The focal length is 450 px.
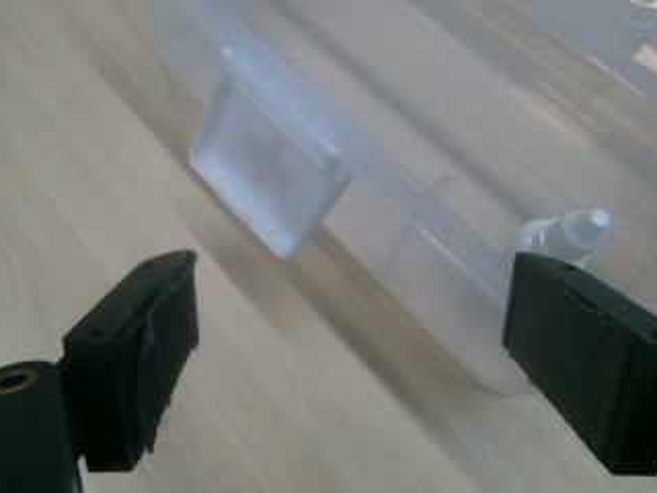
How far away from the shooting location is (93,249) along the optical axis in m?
0.234

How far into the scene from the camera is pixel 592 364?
0.252 ft

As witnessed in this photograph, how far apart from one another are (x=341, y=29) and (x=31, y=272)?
0.785 feet

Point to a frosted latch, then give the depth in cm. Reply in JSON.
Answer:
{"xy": [272, 190], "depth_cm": 18.5}

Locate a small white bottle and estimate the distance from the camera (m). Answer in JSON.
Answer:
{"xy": [565, 231], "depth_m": 0.169}

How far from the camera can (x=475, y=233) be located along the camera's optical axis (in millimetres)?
250

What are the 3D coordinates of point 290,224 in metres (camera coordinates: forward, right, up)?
(0.180, -0.016, 0.009)

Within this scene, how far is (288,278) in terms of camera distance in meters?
0.234

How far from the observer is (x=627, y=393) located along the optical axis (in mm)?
70

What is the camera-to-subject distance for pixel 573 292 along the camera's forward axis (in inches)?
3.23

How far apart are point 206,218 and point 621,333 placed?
0.685 feet

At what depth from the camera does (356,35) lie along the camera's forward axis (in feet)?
0.972

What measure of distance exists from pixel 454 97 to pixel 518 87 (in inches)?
1.68

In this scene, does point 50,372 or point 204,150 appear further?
point 204,150

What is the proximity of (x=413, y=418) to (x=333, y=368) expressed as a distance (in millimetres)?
44

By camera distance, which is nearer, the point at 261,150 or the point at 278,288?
the point at 261,150

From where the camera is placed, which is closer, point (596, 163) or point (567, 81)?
point (596, 163)

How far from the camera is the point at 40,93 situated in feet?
0.885

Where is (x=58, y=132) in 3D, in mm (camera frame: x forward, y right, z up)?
(260, -163, 69)
